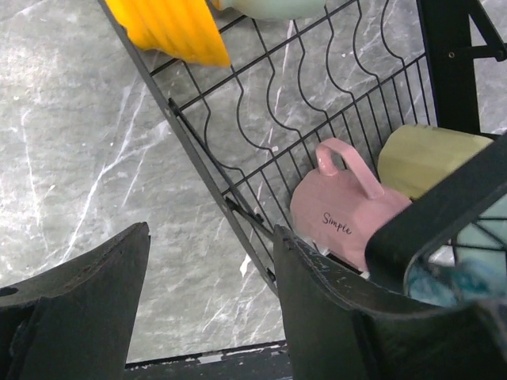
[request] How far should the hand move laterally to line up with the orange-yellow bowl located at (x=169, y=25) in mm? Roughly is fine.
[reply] 26 mm left
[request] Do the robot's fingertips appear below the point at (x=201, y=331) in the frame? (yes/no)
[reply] No
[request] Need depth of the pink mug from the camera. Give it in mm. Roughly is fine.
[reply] 301 mm
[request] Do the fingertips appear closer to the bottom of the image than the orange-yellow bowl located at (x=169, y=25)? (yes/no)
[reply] Yes
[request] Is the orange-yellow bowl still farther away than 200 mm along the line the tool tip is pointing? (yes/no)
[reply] No
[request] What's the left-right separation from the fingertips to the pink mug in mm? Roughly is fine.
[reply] 109 mm right
